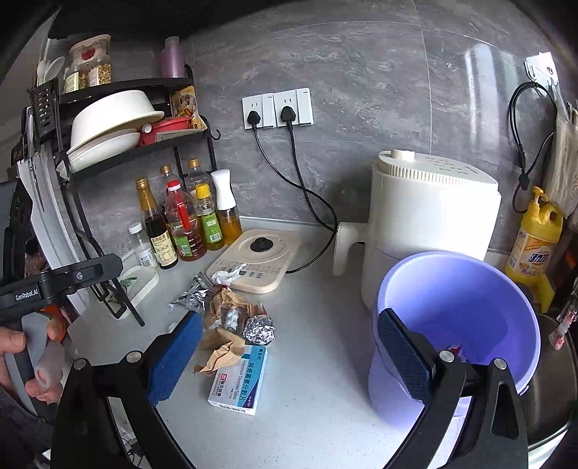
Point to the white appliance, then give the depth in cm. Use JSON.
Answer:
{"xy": [429, 224], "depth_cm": 22.4}

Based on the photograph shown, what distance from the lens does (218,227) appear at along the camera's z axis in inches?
22.49

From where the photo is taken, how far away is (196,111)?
0.474 metres

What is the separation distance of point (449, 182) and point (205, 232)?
547 mm

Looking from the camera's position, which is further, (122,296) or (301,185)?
(301,185)

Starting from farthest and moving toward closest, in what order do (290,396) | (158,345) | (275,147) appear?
(275,147), (290,396), (158,345)

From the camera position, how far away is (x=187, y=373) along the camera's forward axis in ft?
0.917

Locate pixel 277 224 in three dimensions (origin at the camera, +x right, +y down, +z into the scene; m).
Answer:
(-0.031, -0.062, 0.597)

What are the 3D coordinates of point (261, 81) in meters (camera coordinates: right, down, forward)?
(-0.063, -0.387, 0.409)

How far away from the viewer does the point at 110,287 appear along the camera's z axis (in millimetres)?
361

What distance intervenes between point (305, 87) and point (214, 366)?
533 millimetres

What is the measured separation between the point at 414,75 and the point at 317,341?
52.9 cm

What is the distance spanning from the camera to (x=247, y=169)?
55.2cm

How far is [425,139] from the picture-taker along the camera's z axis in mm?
349

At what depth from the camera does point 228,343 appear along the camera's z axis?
0.875 ft

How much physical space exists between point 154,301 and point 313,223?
0.432 meters

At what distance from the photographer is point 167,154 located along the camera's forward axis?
22.43 inches

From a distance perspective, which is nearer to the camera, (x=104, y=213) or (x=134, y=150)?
(x=134, y=150)
